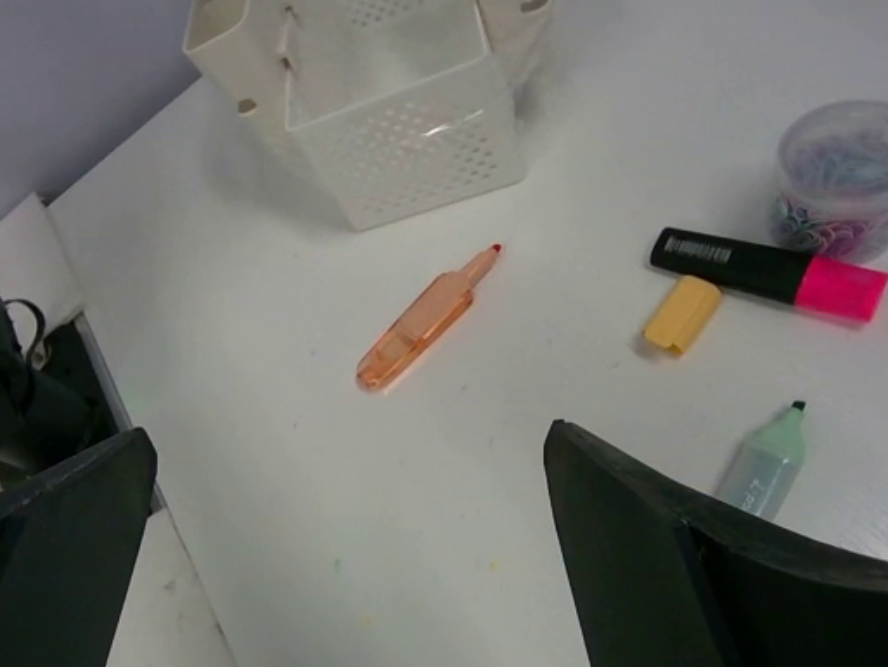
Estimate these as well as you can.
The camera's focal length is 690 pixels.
### Would light from a torch held at the pink-black marker near <816, 283> have to travel right or left across the picture to reach the orange marker near <440, 305>?
left

### If horizontal pixel positions are counted from the image's right edge, is the pale green marker near <767, 465>'s value larger or smaller than the gripper's?
smaller

### In a horizontally flipped copy of this photo, which side would the pink-black marker near <816, 283> be on compared with the orange marker near <440, 305>, right or left?
left

### Rotate this image 180 degrees: would the pale green marker near <767, 465> then appear higher than the orange marker near <440, 305>?
yes

